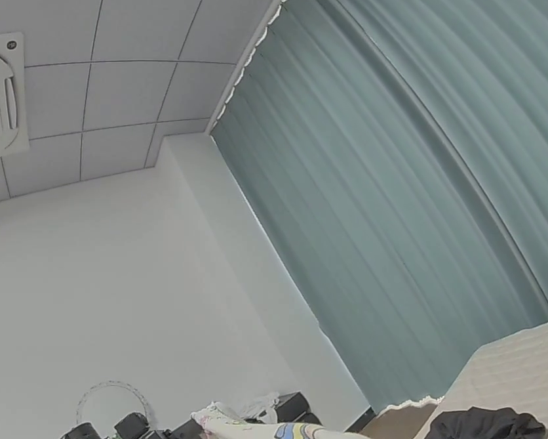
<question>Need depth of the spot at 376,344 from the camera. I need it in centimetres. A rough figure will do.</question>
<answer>Roughly 228 centimetres.</answer>
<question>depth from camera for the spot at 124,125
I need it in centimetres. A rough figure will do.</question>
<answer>Close to 265 centimetres.</answer>
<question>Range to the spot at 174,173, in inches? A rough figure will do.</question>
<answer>About 119 inches from the camera.</answer>
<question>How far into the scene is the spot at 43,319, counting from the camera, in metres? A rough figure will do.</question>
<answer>I'd estimate 2.17 metres.</answer>
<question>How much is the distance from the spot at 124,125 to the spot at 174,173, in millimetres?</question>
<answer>593 millimetres</answer>
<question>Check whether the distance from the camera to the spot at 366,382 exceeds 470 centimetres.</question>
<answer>Nope</answer>
